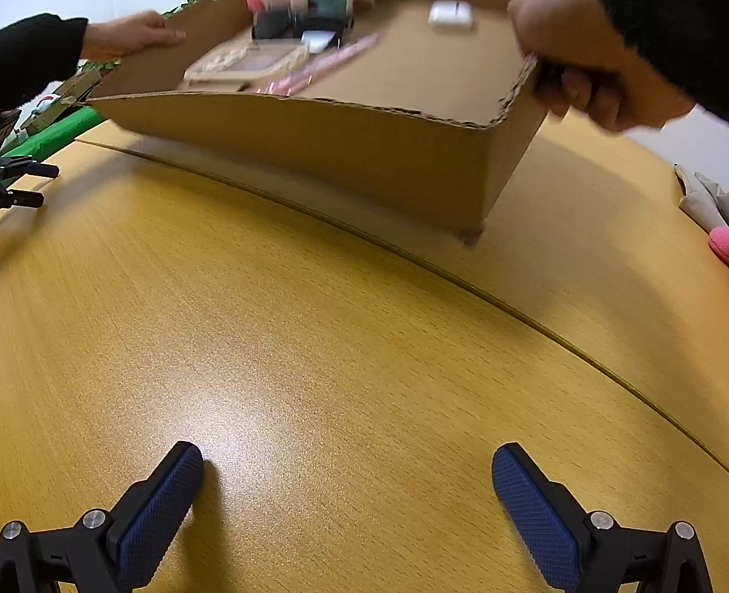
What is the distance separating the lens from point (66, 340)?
0.135 meters

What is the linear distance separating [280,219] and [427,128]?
123 mm

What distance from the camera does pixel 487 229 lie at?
0.671 feet

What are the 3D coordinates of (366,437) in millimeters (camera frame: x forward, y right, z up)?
(112, 1, -48)

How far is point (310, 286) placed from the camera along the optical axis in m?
0.162

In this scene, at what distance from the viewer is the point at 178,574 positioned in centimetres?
7.1

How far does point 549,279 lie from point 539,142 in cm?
27.9

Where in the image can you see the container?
(320,142)

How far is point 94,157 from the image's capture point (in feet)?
1.134

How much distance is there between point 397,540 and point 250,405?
72 millimetres

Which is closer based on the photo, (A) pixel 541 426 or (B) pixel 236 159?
(A) pixel 541 426

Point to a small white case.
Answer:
[450, 14]

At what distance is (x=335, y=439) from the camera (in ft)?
0.364

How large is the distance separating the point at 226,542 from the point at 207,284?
0.122m

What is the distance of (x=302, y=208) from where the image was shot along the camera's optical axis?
0.697 ft

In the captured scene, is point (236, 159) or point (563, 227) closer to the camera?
point (563, 227)

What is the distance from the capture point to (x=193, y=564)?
7.5cm

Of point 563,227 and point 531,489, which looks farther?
point 563,227

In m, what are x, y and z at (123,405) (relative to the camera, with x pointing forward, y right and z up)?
(0.113, -0.101, -0.043)
